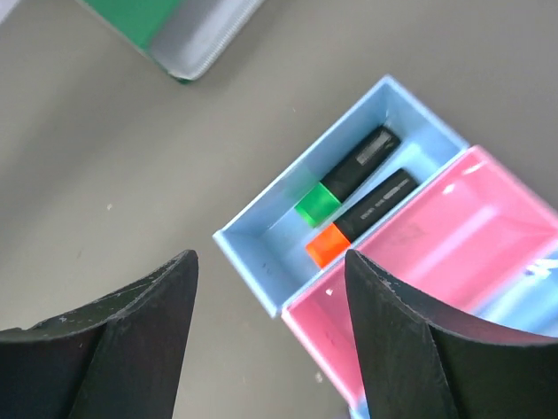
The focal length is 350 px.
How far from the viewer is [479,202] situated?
0.896 ft

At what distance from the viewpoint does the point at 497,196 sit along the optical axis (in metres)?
0.239

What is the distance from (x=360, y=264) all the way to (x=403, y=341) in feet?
0.148

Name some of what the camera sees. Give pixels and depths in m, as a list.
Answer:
- green-capped highlighter [345, 178]: 0.293 m

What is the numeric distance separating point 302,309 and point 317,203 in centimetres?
8.9

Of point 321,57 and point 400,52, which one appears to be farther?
point 321,57

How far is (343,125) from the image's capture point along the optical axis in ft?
0.839

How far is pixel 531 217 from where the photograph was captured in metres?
0.217

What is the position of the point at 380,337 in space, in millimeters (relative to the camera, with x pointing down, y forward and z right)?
(37, 100, 29)

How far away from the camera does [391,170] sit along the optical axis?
0.972ft

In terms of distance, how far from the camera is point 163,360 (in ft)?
0.336

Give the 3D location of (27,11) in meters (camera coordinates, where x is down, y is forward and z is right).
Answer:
(-0.258, 0.450, -0.327)

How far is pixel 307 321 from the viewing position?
0.257 m

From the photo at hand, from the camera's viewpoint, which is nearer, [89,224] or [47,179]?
[89,224]

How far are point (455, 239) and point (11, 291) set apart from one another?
0.483m

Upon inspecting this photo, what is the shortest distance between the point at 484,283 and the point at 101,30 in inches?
18.72

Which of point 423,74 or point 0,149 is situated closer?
point 423,74

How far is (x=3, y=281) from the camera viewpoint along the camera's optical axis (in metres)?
0.411
